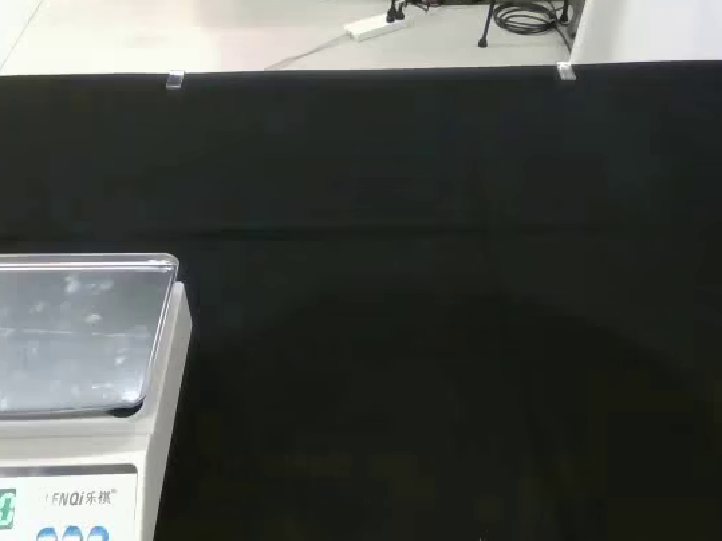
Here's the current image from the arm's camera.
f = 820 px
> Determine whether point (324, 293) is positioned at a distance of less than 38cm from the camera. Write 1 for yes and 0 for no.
0
